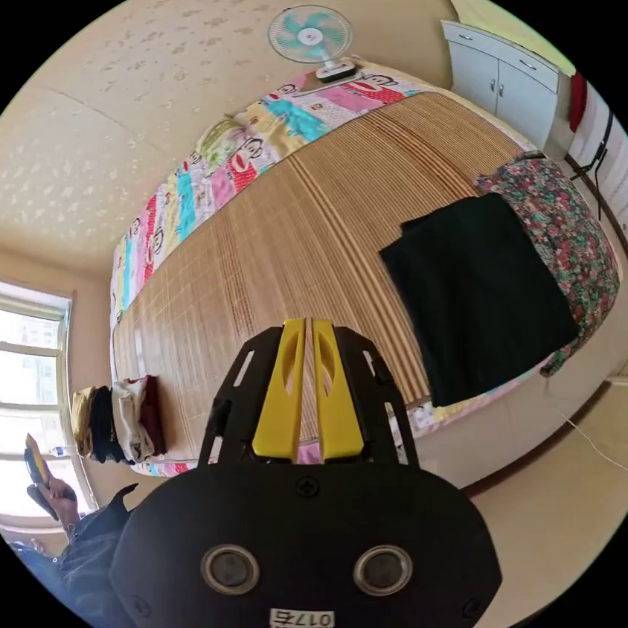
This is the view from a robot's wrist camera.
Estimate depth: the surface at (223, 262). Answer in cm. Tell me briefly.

Approximately 51.8 cm.

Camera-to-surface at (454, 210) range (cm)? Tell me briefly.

Maybe 27.8 cm.

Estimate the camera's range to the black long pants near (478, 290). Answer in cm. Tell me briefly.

About 25.7 cm.

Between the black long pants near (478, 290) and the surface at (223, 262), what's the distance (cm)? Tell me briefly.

Around 56.3 cm, point to point.

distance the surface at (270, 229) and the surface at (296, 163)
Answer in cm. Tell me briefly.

Roughly 22.0 cm.

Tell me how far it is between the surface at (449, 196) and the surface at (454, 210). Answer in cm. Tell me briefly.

Approximately 7.8 cm.

